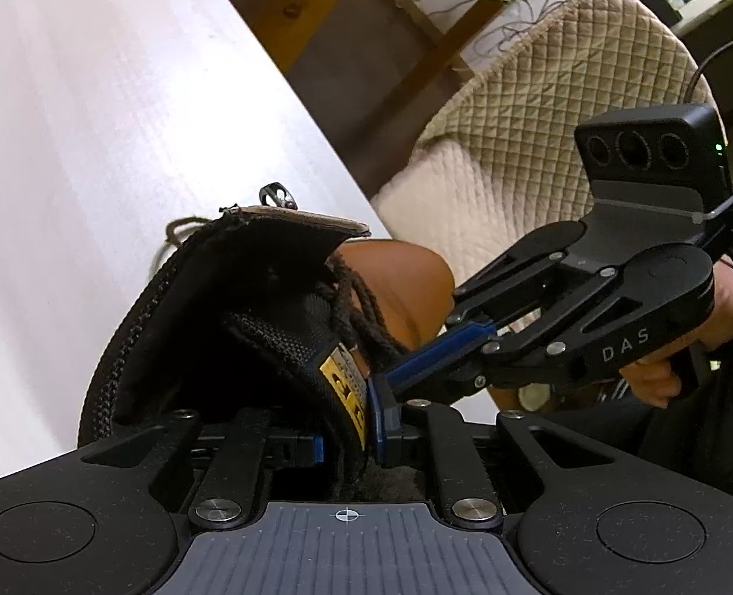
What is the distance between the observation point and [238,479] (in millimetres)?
69

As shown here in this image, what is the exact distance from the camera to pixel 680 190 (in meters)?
0.16

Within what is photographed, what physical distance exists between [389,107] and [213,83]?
50.36 inches

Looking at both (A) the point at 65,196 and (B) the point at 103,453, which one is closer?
(B) the point at 103,453

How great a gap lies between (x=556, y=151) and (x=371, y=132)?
72.8 cm

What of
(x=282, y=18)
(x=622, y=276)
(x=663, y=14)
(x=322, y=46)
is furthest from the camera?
(x=322, y=46)

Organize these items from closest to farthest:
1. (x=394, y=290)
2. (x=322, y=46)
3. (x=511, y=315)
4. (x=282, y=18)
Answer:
1. (x=511, y=315)
2. (x=394, y=290)
3. (x=282, y=18)
4. (x=322, y=46)

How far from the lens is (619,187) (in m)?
0.20

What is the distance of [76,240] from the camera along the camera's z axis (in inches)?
8.80

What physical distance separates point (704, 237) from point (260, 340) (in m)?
0.19

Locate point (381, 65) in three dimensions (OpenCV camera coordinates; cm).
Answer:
(6.4, -89.5, 151.4)

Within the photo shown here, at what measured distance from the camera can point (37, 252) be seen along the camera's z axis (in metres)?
0.21

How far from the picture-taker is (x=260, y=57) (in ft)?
1.12

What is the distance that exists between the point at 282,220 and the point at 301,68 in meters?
1.42

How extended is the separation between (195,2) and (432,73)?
51.98 inches

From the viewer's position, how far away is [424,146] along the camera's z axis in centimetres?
86.9

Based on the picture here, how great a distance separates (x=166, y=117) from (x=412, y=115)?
54.47 inches

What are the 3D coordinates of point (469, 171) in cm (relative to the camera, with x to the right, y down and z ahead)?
(21.3, -25.7, 84.7)

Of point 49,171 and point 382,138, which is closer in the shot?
point 49,171

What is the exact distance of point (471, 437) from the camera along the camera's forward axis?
86 mm

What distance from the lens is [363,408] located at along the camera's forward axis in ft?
0.39

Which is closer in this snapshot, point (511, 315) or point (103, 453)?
point (103, 453)

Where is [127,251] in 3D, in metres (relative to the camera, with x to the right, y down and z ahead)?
(-0.149, -0.028, 0.242)
